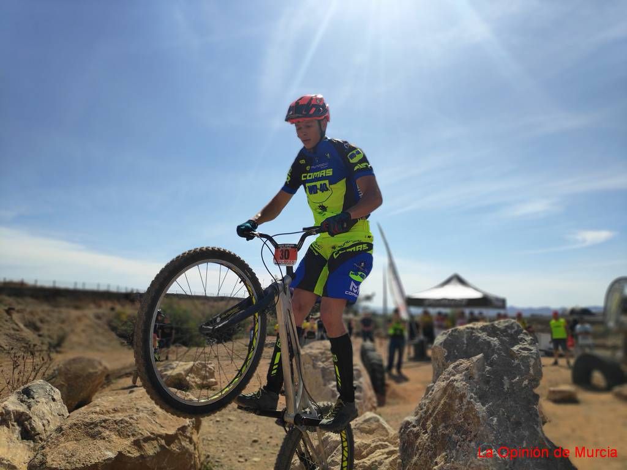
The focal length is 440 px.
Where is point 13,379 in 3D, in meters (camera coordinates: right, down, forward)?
(-2.48, 1.19, 3.66)

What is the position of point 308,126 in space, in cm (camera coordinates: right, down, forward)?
(-4, -87, 353)

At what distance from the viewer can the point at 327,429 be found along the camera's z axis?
314 cm

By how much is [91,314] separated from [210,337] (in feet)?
120

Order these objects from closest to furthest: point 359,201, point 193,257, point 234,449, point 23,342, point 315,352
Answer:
point 193,257, point 359,201, point 23,342, point 234,449, point 315,352

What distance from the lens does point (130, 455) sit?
3.44 metres

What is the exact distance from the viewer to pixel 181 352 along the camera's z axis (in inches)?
154

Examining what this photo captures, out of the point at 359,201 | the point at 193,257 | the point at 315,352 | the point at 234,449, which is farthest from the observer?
the point at 315,352

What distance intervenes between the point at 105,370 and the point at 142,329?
15.4 ft

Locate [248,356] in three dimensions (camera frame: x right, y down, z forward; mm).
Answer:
(-468, 872, 3174)

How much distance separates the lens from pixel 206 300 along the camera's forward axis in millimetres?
3396

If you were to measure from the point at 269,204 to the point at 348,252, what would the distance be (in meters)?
0.88

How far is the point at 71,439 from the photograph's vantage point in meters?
3.38

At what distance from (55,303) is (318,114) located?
39.6 m

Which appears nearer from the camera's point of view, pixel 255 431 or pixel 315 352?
pixel 255 431

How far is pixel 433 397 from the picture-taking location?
375cm

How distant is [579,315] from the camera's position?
1526mm

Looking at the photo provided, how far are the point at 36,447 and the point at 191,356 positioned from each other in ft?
4.30

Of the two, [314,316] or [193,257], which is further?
[314,316]

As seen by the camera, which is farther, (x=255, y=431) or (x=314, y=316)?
(x=255, y=431)

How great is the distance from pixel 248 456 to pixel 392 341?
11.9 meters

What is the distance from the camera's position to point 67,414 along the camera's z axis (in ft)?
13.1

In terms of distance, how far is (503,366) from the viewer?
144 inches
